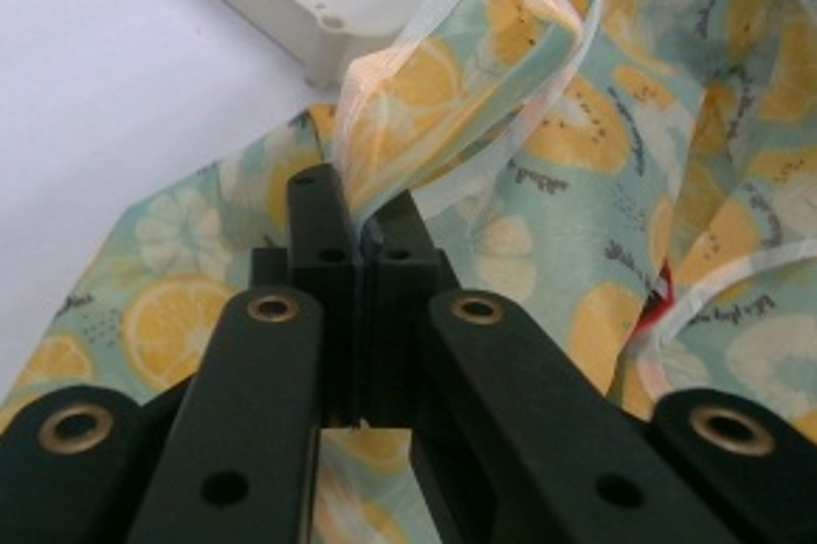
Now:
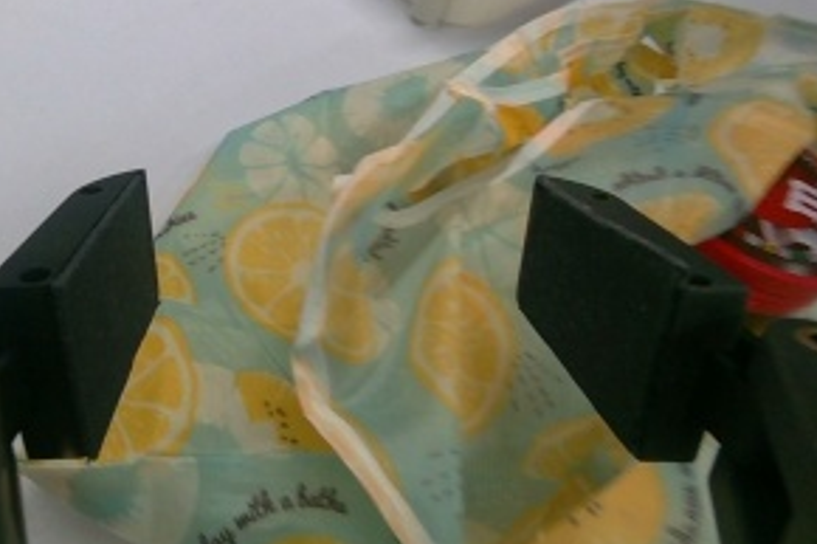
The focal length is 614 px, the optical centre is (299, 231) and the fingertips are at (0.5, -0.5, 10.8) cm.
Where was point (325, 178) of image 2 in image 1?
[216, 249]
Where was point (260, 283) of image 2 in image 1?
[157, 353]
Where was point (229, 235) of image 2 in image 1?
[127, 311]
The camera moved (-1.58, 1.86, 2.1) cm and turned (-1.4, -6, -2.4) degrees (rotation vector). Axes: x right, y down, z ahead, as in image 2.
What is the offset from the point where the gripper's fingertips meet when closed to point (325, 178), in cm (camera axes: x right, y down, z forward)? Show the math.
In image 1: (216, 249)
Lens distortion: small
With the camera's turn undone = (216, 249) rotated by (1.4, 6, 2.4) degrees = (280, 232)
Parallax in y = 232 - 178 = 54 px
Pixels from centre = 232 - 231 = 1 px
Depth = (focal length * move down - pixels from centre * move ahead) / parallax = (614 * 1.86 - 1 * 2.1) / 54 = (1142.04 - 2.1) / 54 = 1139.94 / 54 = 21.1 cm
Right of the camera = (x - centre x) * depth / focal length = (325 - 299) * 21.1 / 614 = 0.9 cm
Down from the camera = (y - centre y) * depth / focal length = (178 - 231) * 21.1 / 614 = -1.8 cm
Offset = (right, down, depth) - fingertips = (0.9, -1.8, 21.1) - (0.5, -0.5, 10.8) = (0.4, -1.3, 10.3) cm
Between the fingers? no
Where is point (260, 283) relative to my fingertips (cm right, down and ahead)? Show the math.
In image 1: (157, 353)
Lens distortion: small
With the camera's turn undone = (157, 353) rotated by (1.4, 6, 2.4) degrees = (219, 331)
Parallax in y = 331 - 283 = 48 px
Pixels from centre = 331 - 231 = 100 px
Depth = (focal length * move down - pixels from centre * move ahead) / parallax = (614 * 1.86 - 100 * 2.1) / 48 = (1142.04 - 210) / 48 = 932.04 / 48 = 19.4 cm
Right of the camera = (x - centre x) * depth / focal length = (260 - 299) * 19.4 / 614 = -1.2 cm
Down from the camera = (y - centre y) * depth / focal length = (283 - 231) * 19.4 / 614 = 1.6 cm
Offset = (right, down, depth) - fingertips = (-1.2, 1.6, 19.4) - (0.5, -0.5, 10.8) = (-1.7, 2.1, 8.6) cm
Between the fingers? no
